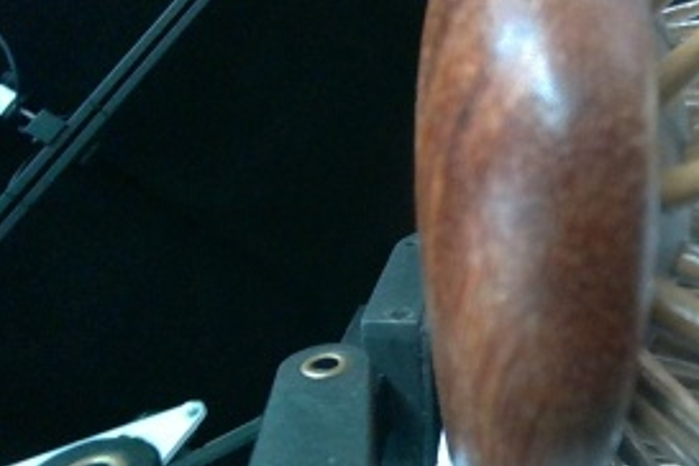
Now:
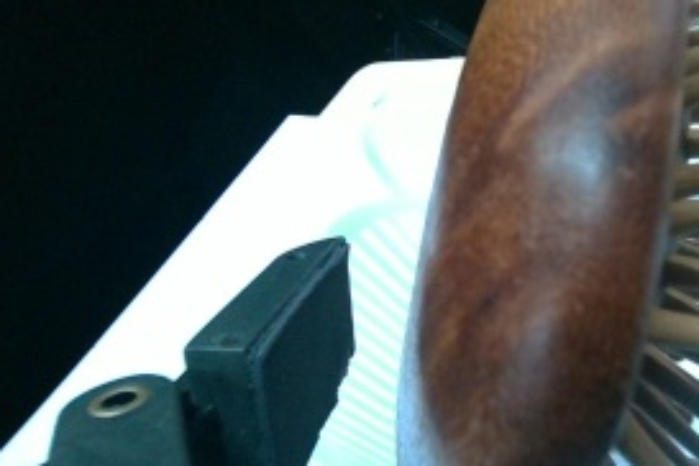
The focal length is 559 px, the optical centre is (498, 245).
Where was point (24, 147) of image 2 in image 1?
[337, 168]
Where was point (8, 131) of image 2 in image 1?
[327, 157]
